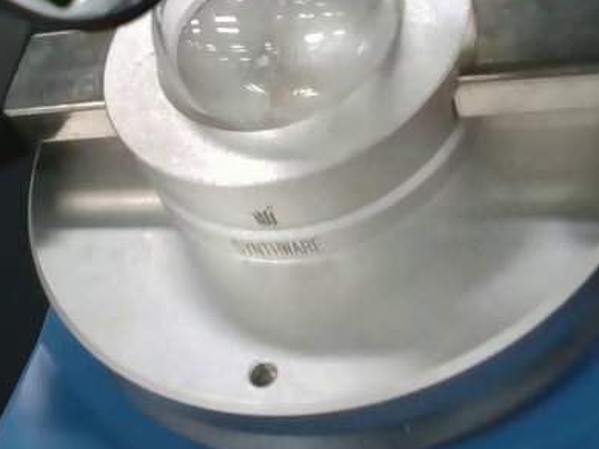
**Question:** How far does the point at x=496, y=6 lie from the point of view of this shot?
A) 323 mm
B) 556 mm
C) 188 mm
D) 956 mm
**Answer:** C

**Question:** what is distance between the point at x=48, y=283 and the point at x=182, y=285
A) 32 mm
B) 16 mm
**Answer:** A

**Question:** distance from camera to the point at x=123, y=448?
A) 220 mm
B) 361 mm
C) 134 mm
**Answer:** A

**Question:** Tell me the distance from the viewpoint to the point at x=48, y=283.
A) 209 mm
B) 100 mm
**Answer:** A

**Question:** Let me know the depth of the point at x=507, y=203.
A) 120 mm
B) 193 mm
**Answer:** B

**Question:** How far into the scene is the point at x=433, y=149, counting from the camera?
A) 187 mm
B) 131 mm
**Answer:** A

